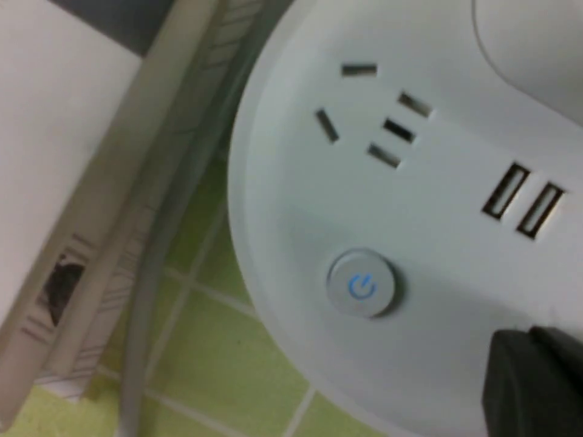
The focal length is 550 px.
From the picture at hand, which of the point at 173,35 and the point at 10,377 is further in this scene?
the point at 10,377

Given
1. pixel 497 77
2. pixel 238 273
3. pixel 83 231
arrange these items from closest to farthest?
pixel 497 77, pixel 83 231, pixel 238 273

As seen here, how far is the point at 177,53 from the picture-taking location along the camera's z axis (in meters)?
0.127

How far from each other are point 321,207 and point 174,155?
0.051 meters

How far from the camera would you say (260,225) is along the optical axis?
0.130 meters

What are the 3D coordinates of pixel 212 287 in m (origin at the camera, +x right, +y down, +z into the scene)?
(-0.023, 0.021, 0.165)

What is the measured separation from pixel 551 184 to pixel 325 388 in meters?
0.072

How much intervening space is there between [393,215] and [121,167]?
6.7cm

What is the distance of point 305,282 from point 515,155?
2.18 inches

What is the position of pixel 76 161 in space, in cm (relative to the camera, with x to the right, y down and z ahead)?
(-4.6, -1.2, 12.3)

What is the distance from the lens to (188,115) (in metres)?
0.151

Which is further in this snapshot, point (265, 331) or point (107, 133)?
point (265, 331)

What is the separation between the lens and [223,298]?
0.165m

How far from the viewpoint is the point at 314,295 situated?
0.130 meters

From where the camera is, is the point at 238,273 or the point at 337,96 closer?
the point at 337,96

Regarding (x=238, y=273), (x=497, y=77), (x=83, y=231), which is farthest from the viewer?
(x=238, y=273)

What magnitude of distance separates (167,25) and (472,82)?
0.066 metres

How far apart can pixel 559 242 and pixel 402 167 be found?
0.039 m

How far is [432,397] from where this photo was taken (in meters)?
0.132

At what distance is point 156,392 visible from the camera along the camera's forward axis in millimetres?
174

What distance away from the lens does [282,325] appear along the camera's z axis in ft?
0.439

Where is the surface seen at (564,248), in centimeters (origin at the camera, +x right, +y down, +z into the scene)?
(6.2, 0.7, 12.2)

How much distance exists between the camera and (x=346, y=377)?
0.134 m
